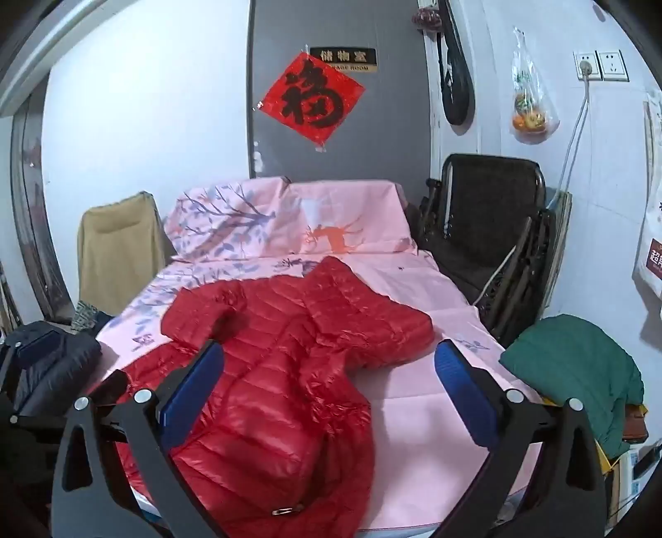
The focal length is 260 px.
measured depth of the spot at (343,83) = 34.2 inches
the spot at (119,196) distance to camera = 37.3 inches
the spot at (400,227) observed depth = 35.0 inches
